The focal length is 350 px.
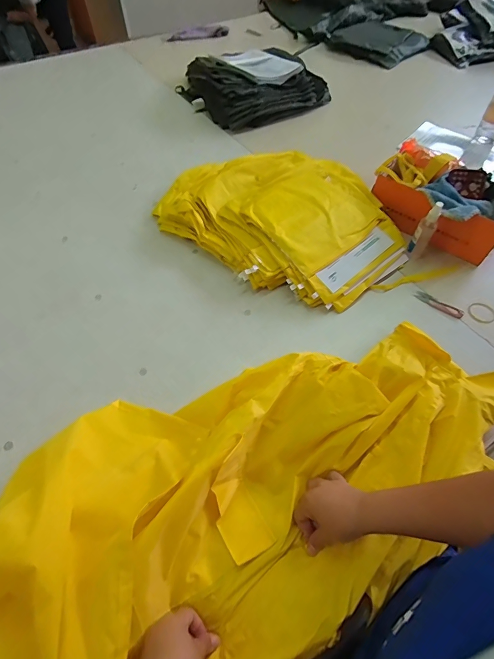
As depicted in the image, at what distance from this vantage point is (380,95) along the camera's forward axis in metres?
1.409

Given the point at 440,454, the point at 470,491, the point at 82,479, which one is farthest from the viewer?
the point at 440,454

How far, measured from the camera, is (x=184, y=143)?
1195 millimetres

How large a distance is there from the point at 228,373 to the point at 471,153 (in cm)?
121.0

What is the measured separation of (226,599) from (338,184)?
874mm

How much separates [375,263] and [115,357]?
2.000ft

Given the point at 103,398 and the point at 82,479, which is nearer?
the point at 82,479

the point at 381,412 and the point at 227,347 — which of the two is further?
the point at 227,347

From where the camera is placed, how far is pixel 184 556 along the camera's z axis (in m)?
0.469

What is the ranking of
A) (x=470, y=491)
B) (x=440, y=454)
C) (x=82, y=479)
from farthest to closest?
(x=440, y=454), (x=82, y=479), (x=470, y=491)

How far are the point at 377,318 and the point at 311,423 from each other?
33.4 centimetres

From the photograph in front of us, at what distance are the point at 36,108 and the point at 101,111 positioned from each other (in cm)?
23.5

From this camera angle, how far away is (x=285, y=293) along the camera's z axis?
2.527 ft

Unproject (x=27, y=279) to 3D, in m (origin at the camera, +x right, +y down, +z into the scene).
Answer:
(-0.516, -0.117, 0.815)

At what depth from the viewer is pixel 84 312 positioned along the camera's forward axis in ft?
2.532

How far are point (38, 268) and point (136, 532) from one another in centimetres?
67.9

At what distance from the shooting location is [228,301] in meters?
0.770

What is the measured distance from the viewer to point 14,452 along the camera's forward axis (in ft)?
1.920

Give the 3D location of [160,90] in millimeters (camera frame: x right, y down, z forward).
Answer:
(-341, -941, 1366)

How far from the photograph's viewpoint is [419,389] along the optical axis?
586 mm

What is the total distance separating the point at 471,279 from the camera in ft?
2.701

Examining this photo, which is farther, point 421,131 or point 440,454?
point 421,131

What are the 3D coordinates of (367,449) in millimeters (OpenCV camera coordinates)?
(188, 187, 541)
